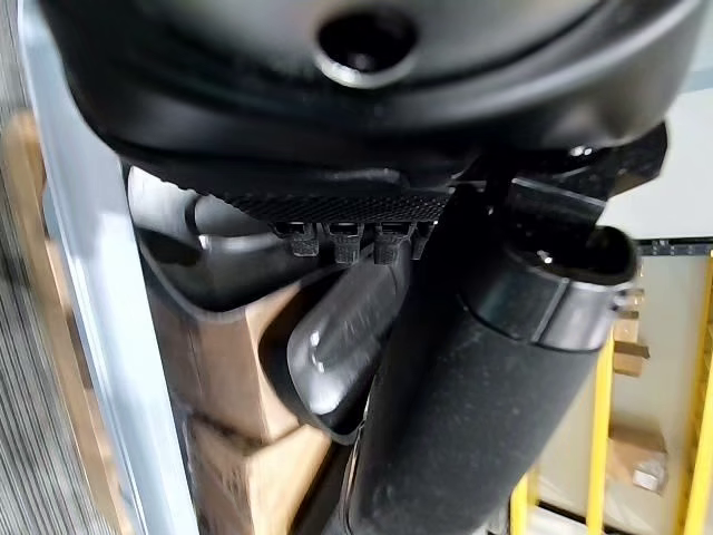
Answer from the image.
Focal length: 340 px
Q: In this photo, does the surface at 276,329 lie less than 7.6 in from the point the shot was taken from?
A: Nope
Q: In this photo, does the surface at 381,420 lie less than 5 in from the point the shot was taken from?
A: Yep
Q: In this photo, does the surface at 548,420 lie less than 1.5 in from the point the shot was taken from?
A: Nope
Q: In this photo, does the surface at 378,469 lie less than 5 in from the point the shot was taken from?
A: Yep
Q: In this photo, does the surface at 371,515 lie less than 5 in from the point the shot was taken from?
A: Yep
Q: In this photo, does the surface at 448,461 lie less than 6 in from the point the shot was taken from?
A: Yep
